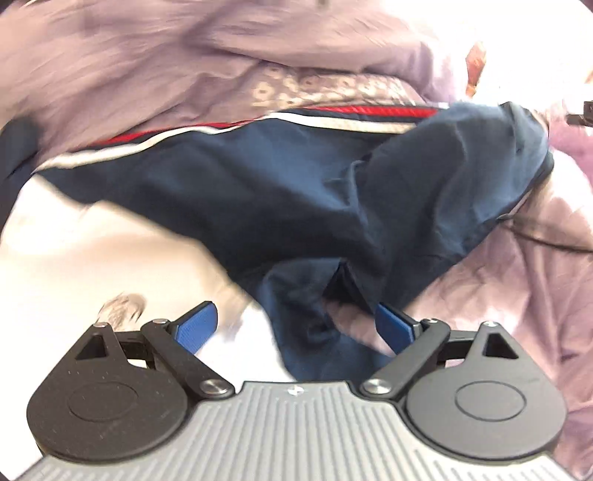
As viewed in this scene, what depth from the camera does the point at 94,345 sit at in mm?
75

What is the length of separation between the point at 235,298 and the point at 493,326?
14.1 cm

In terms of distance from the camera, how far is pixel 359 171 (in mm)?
187

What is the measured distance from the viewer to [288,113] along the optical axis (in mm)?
206

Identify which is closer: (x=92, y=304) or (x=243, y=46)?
(x=92, y=304)

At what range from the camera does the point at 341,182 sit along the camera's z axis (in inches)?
7.11

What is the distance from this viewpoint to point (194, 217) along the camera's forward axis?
6.59 inches

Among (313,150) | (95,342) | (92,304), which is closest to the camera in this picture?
(95,342)

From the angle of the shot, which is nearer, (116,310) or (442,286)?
(116,310)

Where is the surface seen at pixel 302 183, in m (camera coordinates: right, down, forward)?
(0.002, -0.038, 0.171)

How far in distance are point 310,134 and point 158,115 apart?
0.501ft

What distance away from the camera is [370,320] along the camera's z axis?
0.573 ft

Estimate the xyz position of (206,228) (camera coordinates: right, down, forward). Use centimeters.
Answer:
(-5.9, -1.1, 17.0)

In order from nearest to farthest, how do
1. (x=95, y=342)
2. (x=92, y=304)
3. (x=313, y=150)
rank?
(x=95, y=342), (x=92, y=304), (x=313, y=150)

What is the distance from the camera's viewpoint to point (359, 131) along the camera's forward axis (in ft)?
0.68

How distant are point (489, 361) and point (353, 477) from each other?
0.178ft

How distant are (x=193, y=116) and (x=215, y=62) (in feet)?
0.20

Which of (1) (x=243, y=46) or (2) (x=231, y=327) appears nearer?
(2) (x=231, y=327)

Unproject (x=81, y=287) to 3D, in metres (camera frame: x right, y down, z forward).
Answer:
(-0.146, 0.029, 0.142)

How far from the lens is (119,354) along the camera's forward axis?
0.221 feet

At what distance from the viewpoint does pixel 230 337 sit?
0.15 m

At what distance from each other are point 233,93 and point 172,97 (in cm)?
6.6

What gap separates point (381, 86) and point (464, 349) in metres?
0.31
